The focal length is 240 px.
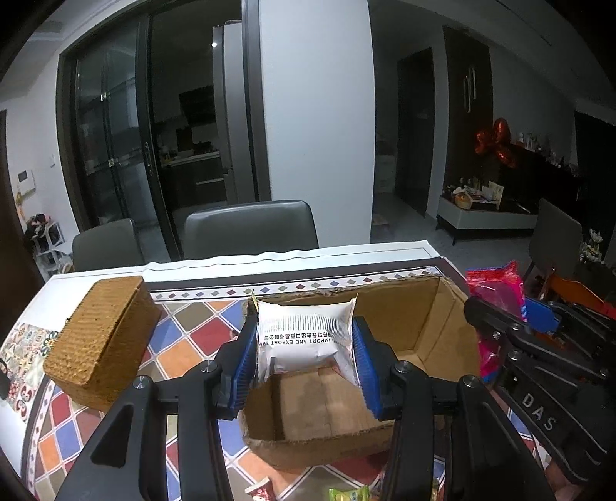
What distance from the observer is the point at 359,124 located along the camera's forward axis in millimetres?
1094

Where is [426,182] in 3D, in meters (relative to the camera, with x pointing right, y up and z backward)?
(1.434, 0.944, -2.434)

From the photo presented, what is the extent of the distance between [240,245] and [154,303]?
0.924 feet

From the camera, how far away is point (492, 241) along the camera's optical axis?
6.762 feet

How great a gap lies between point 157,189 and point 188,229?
970 mm

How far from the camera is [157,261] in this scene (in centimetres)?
157.0

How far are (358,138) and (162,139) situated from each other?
3242 mm

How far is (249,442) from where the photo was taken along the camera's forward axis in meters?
0.114

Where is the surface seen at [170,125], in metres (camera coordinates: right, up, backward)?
(-2.026, 2.062, -2.716)

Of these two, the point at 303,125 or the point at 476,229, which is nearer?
the point at 303,125

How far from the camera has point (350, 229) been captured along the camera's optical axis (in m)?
1.435

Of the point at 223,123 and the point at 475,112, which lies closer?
the point at 223,123

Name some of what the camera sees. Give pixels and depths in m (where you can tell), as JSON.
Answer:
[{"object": "patterned tablecloth", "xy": [192, 339], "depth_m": 0.370}, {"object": "open cardboard box", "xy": [442, 320], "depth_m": 0.253}, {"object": "white snack packet", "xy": [303, 340], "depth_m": 0.094}, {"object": "woven wicker box", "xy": [100, 339]}]

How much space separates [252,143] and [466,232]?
2.188m

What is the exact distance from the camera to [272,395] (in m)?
0.270

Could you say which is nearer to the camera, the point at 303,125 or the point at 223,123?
the point at 303,125

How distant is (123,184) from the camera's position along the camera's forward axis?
1223 mm

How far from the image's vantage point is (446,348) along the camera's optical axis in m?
0.244
